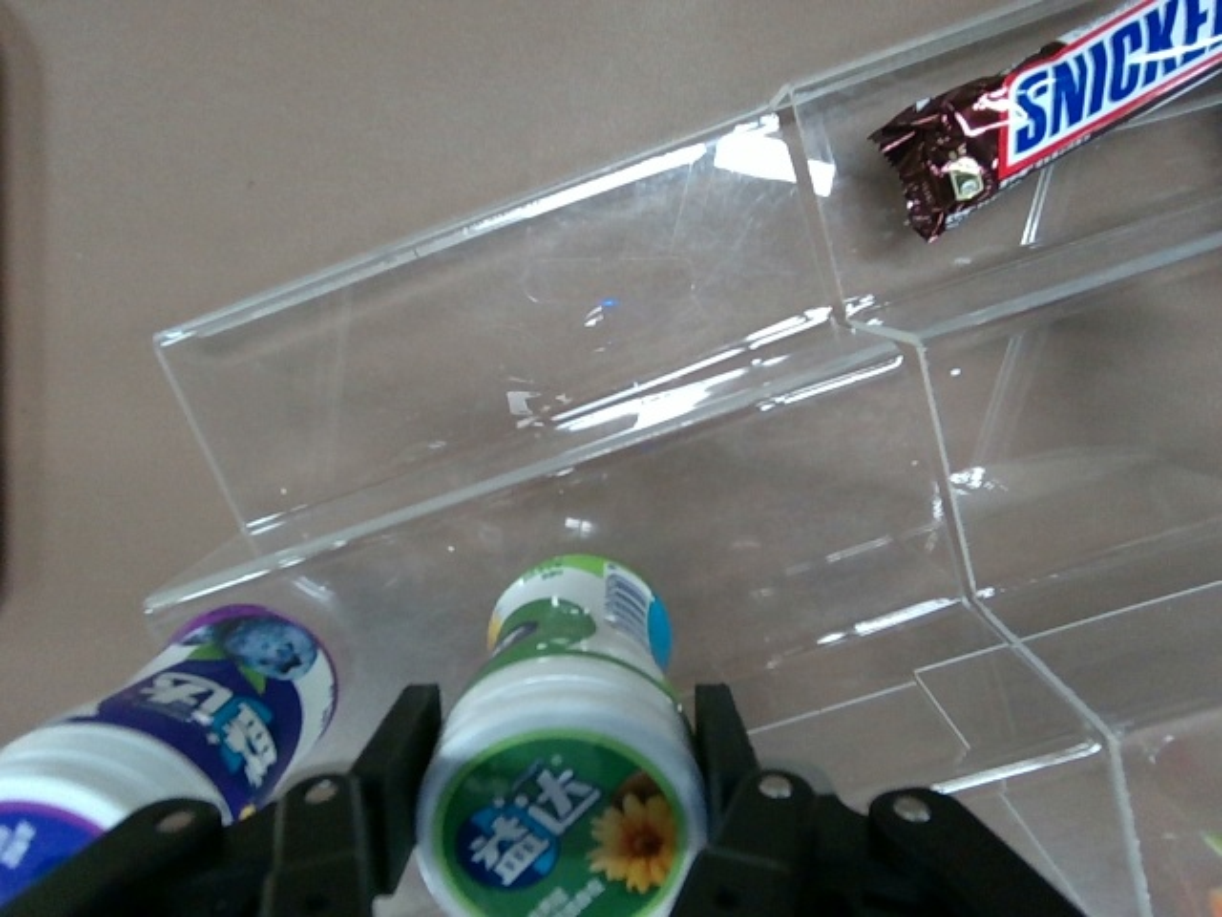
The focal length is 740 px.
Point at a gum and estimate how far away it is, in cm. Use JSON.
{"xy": [558, 805], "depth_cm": 13.1}
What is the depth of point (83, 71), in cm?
27.1
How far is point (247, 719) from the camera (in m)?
0.17
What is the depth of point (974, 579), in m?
0.30
